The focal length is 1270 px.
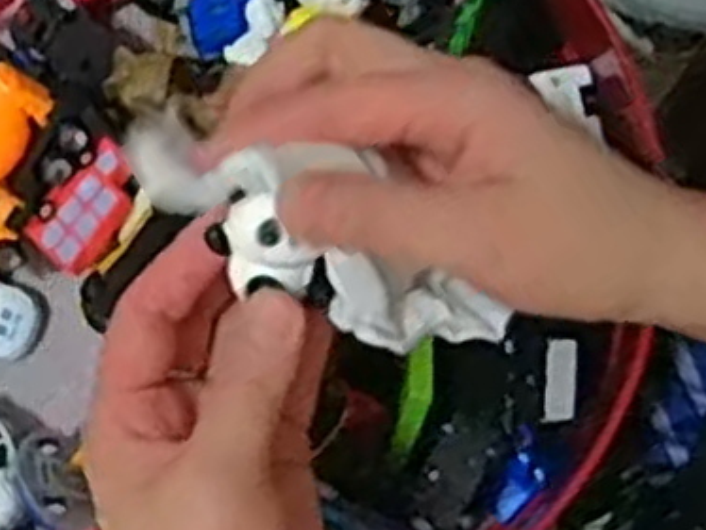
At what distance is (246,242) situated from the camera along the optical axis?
361 mm

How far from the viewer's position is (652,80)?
3.668 ft

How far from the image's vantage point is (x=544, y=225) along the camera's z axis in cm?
34.5

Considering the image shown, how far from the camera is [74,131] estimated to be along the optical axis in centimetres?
47.2

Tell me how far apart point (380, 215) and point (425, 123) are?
34mm

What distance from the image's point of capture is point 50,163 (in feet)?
1.549

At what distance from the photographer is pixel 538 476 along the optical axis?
47.7 centimetres

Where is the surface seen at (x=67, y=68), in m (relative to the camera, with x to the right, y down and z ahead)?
(-0.118, -0.081, 0.517)

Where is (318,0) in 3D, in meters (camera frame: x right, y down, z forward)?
(-0.013, -0.096, 0.458)

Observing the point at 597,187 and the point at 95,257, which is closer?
the point at 597,187

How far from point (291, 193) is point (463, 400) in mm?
168

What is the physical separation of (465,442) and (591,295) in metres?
0.146

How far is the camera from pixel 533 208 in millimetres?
347

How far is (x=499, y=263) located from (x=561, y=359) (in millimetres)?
112

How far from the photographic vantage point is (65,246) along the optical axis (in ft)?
1.546

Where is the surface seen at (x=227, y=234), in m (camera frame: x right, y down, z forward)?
(-0.036, -0.009, 0.365)

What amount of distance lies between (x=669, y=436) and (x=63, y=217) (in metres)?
0.250

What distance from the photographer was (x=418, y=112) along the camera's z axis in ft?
1.183

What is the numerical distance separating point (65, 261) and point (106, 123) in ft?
0.270
